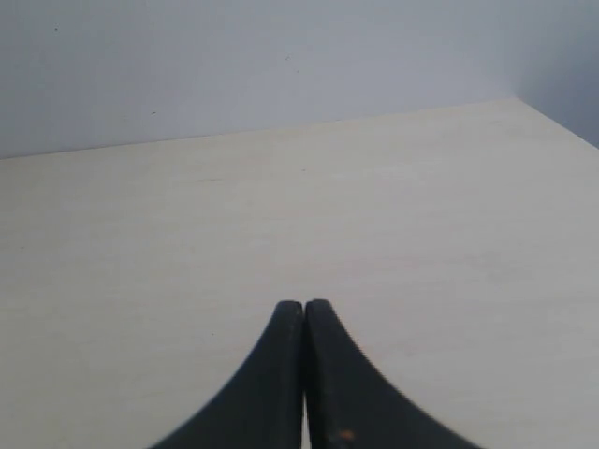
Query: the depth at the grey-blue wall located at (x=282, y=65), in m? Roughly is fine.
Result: about 0.64 m
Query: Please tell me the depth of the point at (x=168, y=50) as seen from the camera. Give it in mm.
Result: about 613 mm
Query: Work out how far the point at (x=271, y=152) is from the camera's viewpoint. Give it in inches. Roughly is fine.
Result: about 25 in
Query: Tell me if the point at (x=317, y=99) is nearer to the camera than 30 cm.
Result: no
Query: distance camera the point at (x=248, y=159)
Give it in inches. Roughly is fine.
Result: about 24 in
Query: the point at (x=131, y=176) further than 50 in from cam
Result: no
